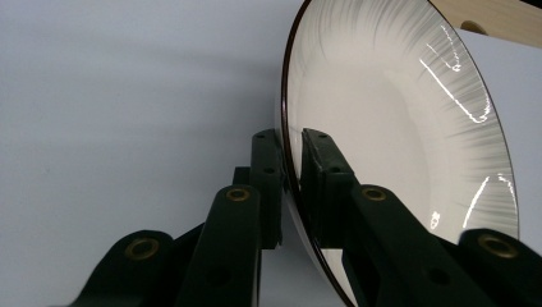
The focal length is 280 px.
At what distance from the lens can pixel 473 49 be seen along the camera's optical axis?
0.24 meters

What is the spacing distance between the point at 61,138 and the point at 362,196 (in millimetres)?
120

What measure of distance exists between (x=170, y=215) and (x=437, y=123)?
0.592 feet

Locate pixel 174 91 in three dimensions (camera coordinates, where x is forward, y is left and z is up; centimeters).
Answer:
(13.8, 4.8, 3.1)

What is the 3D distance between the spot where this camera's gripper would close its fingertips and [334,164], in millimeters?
29

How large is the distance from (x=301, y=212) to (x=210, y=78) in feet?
0.30

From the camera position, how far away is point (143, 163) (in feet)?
0.41

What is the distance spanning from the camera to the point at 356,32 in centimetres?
16.5

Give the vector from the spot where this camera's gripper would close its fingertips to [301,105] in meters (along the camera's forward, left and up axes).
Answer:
(0.037, -0.006, 0.028)

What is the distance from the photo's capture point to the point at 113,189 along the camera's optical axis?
116mm

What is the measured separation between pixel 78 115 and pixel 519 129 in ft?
1.04

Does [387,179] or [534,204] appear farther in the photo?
[534,204]

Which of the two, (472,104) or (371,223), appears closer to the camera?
(371,223)

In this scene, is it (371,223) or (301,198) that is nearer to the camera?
(371,223)

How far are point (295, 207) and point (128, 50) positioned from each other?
4.45 inches

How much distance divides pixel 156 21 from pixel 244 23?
0.05 metres

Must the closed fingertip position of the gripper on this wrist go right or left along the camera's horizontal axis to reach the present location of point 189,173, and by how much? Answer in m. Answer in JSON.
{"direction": "left", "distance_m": 0.048}

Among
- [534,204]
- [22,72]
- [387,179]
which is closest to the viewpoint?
[22,72]

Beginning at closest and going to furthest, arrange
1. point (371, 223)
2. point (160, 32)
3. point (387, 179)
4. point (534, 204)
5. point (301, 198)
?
point (371, 223) → point (301, 198) → point (160, 32) → point (387, 179) → point (534, 204)

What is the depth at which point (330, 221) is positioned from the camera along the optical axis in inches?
3.19

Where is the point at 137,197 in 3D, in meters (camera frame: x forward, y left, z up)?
(0.119, 0.057, -0.019)

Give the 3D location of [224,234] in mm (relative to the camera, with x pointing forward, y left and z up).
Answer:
(59, 10, -17)

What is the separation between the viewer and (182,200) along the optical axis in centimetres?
12.5

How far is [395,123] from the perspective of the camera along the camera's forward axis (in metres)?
0.18

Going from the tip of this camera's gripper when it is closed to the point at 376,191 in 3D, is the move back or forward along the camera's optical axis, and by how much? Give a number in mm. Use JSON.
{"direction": "back", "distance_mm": 36}

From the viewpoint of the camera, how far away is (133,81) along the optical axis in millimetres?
132

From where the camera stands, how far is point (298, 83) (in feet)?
0.49
